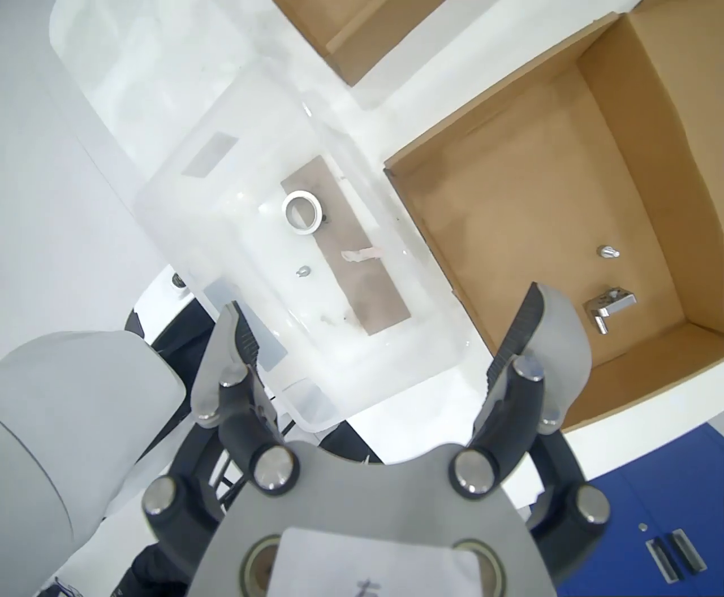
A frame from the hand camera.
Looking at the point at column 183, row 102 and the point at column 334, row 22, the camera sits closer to the point at column 334, row 22.
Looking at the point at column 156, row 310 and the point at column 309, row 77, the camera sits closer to the point at column 309, row 77.
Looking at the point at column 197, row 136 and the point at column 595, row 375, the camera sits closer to the point at column 197, row 136.
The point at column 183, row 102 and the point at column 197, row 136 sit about 137 millimeters from each other.
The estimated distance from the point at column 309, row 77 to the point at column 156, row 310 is 969 millimeters.
